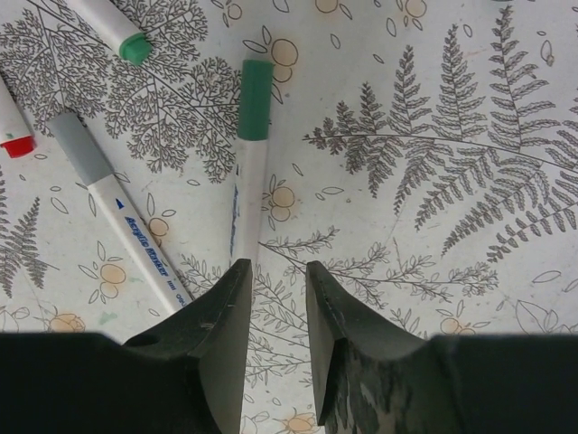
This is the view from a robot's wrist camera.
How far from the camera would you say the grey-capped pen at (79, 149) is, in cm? 16.5 centimeters
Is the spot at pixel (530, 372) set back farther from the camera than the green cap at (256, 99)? No
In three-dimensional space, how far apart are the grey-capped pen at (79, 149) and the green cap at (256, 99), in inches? 3.1 inches
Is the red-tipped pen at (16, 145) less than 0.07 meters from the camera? No
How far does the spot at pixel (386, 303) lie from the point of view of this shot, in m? 0.192 meters
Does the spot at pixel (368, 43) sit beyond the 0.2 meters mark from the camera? No
